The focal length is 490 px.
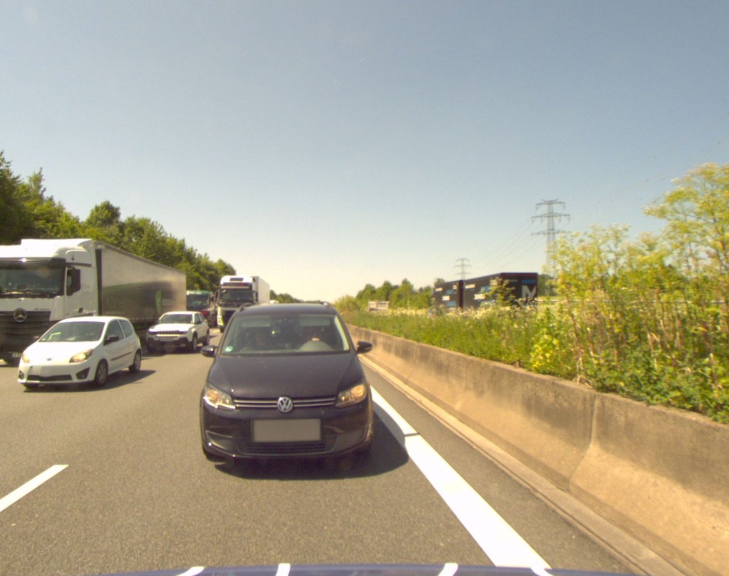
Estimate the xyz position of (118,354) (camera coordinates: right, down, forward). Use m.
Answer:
(-5.66, 1.50, 10.43)

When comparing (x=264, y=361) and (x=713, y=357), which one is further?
(x=264, y=361)

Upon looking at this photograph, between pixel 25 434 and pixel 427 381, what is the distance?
261 inches

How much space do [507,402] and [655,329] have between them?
1.98 metres

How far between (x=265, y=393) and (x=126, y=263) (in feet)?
53.1

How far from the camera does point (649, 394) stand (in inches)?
159

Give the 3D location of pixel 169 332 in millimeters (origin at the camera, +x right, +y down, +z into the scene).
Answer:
(-7102, 1579, 16776)

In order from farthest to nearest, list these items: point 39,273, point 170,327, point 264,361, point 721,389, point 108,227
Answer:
point 108,227
point 170,327
point 39,273
point 264,361
point 721,389

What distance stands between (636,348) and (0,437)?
7.59 meters

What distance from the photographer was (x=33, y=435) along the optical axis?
603 centimetres

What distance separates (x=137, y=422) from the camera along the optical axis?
688 centimetres

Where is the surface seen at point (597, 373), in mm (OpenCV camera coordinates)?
(1946, 751, 4620)

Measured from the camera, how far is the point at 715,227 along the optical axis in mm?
3545

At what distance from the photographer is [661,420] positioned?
378cm

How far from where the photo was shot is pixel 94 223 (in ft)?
185

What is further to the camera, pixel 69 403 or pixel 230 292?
pixel 230 292

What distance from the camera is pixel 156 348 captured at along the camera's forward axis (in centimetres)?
1663

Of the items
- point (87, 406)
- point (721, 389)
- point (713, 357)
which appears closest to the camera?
point (721, 389)

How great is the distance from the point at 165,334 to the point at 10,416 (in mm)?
9587

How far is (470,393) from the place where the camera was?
7.12m

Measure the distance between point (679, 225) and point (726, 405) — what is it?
1.29 m

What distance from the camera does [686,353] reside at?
392cm
